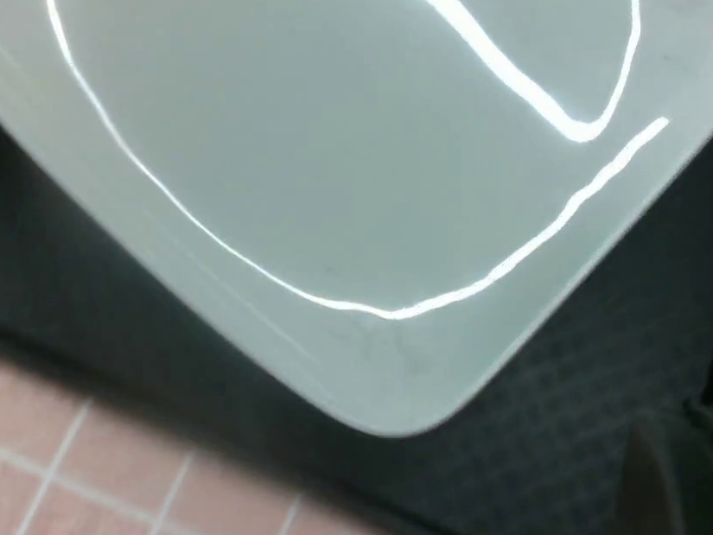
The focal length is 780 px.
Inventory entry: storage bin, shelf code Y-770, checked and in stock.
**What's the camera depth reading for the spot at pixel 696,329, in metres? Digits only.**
0.351

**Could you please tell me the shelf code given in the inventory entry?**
Shelf code Y-770

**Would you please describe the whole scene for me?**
A smooth, glossy, pale grey-green object with a rounded corner fills much of the view, with bright curved reflections on it. It sits over a dark, textured surface. Pinkish tiles with pale lines between them show at the lower left.

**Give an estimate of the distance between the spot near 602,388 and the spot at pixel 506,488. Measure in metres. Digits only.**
0.062

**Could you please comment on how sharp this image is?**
The image is rather soft and blurry, especially toward the edges.

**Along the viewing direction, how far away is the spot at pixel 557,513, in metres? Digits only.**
0.325

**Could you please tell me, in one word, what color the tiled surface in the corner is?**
Pink

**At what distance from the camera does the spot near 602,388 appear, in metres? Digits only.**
0.342

